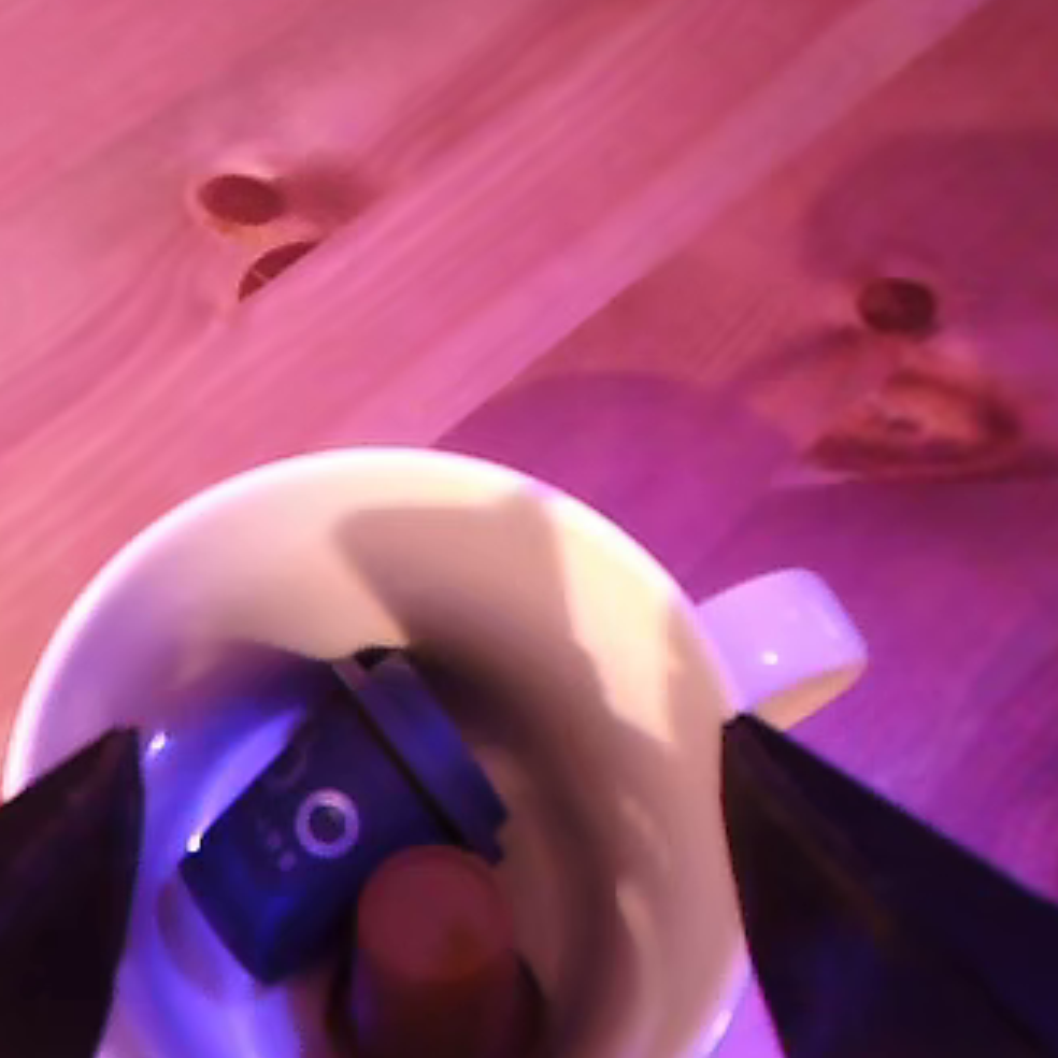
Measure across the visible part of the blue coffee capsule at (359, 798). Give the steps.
True span ~ 4.4 cm
Endpoints: (197, 903), (458, 736)
Span in the image = sqrt((458 - 197)**2 + (903 - 736)**2) = 310 px
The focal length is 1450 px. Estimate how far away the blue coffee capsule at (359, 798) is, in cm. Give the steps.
Distance = focal length * true span / span in the image = 1450 * 4.4 / 310 = 20.6 cm
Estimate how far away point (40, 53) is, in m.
0.302
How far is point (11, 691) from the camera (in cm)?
24.0
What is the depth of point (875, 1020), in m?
0.093
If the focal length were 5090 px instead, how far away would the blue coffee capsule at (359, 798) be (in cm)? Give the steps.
Distance = focal length * true span / span in the image = 5090 * 4.4 / 310 = 72.2 cm
